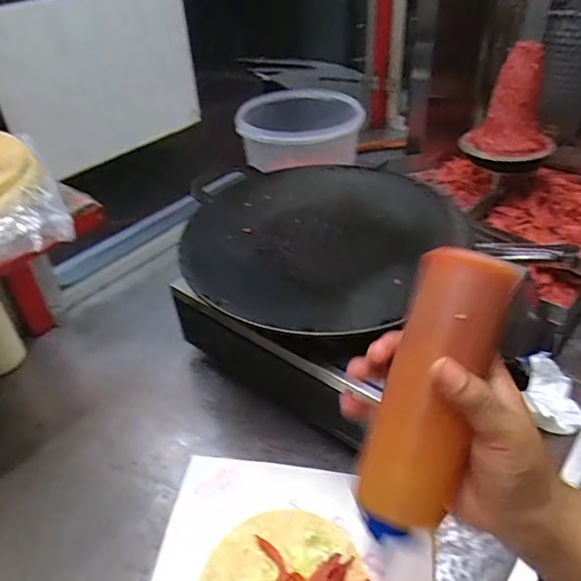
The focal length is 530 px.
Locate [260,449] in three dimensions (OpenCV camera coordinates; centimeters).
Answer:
(-3.3, 17.6, 58.9)

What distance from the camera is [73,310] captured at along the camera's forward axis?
2.676 ft

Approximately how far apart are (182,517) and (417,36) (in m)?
0.983

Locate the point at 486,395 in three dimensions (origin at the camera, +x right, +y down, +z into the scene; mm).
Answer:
(114, 61, 311)

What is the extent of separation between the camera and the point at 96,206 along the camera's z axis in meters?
0.473

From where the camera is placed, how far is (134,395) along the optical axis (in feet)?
2.212

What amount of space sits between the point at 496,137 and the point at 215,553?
2.217ft

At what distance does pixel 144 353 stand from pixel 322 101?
0.552 m

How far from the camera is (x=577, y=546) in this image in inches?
12.82

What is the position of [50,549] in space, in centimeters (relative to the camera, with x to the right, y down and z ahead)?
(-23.7, 25.5, 52.5)

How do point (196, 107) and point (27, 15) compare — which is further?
point (196, 107)

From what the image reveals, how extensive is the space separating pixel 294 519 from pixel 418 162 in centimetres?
72.6

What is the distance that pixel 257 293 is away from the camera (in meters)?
0.568

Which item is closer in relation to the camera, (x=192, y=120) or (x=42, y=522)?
(x=42, y=522)

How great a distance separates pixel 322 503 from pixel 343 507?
0.022 metres

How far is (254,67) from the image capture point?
274.5 cm

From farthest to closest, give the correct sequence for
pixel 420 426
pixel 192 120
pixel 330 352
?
pixel 192 120 > pixel 330 352 > pixel 420 426

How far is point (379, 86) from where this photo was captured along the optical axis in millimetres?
1241

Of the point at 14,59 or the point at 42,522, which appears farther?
the point at 14,59

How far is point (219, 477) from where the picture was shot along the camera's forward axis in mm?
565

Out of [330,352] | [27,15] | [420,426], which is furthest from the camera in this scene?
[27,15]

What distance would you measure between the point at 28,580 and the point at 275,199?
1.657 feet

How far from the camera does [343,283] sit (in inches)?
23.40
